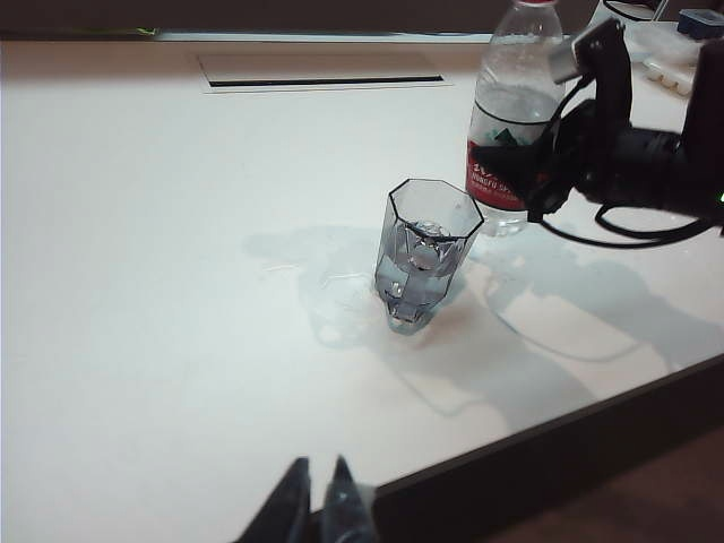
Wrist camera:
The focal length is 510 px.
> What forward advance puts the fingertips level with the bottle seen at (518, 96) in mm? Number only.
342
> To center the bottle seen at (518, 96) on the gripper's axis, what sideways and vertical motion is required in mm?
right 117, then up 7
